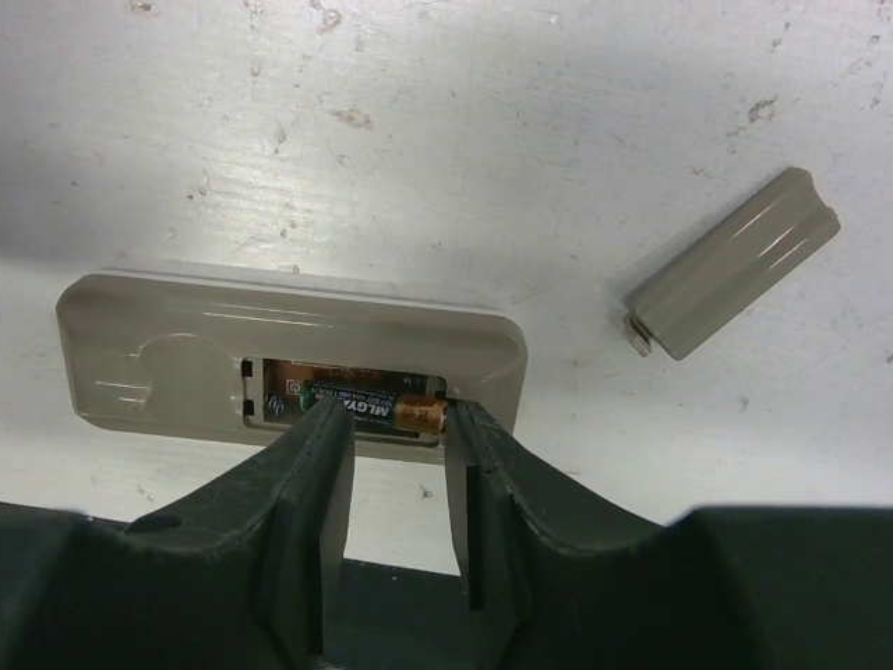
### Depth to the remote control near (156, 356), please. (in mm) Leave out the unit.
165

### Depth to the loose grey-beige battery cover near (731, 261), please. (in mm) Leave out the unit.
162

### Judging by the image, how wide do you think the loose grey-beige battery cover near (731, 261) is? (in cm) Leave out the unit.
2.3

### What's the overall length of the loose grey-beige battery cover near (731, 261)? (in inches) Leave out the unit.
2.4

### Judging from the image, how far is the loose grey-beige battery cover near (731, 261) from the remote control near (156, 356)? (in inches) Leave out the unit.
6.2

